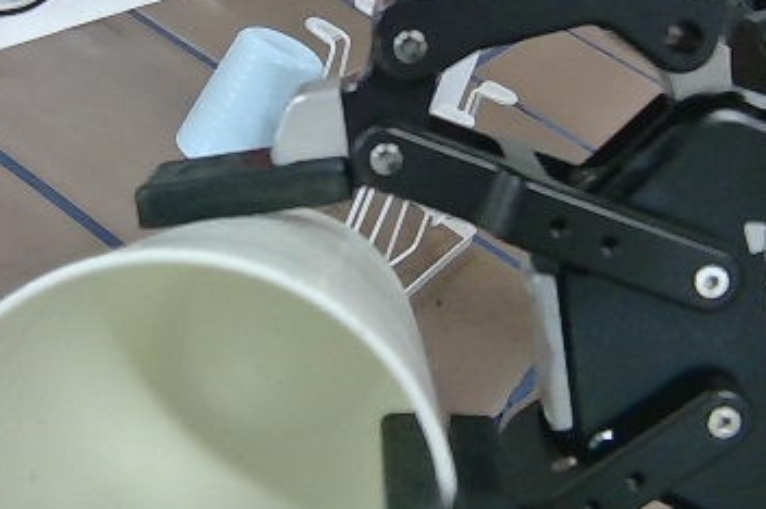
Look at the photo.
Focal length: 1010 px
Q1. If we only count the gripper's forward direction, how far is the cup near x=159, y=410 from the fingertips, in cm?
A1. 4.4 cm

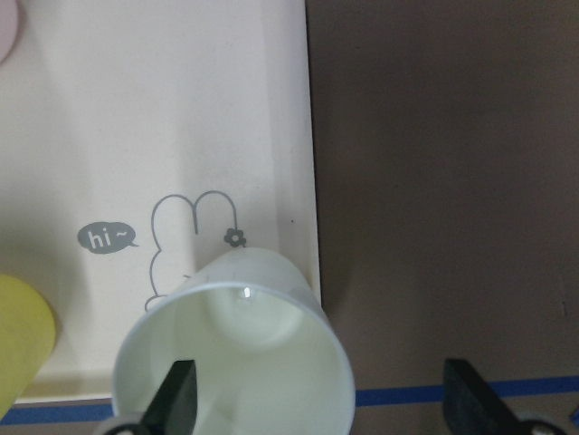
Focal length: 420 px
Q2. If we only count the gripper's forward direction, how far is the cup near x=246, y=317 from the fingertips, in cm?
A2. 5.7 cm

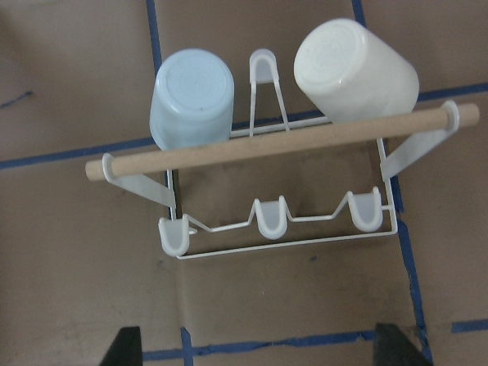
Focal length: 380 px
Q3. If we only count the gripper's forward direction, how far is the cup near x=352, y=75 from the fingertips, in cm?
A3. 12.0 cm

